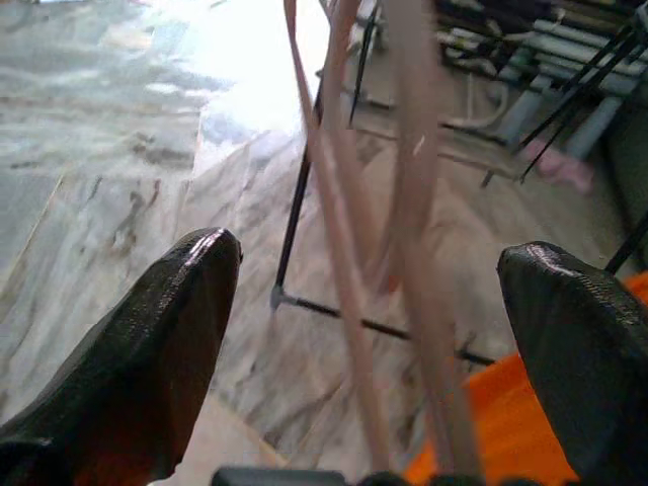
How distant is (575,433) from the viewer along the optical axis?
0.07 metres

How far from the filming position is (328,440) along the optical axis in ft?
2.46

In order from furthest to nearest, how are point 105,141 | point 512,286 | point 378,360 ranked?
point 105,141 → point 378,360 → point 512,286

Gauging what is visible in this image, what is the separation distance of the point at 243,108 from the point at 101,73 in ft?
1.46

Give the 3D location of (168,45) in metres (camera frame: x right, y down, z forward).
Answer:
(-0.523, -0.666, 1.366)

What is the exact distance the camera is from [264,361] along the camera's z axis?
31.87 inches

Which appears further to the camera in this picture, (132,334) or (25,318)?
(25,318)

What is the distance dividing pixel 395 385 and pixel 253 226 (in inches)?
19.02

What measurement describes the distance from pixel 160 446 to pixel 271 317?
81.4 cm

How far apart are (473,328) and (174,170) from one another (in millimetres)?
830

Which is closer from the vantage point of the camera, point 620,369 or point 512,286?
point 620,369

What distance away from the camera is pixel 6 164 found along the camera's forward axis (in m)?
0.98

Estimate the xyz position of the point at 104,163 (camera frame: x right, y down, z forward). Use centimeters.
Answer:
(-55.6, -20.1, 103.2)

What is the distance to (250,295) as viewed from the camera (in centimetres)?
88.6

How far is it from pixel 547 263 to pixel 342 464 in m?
0.76

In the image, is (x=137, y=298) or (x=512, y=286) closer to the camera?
(x=137, y=298)

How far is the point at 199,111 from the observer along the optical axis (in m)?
1.20

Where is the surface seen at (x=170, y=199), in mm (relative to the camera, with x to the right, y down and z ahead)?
(-375, -104, 998)

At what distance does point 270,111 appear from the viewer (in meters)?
1.25

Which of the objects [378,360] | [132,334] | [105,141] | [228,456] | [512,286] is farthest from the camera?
[105,141]

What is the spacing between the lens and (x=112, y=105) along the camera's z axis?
1.16 metres

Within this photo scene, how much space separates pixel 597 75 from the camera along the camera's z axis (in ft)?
3.11

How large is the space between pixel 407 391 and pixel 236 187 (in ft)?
2.08
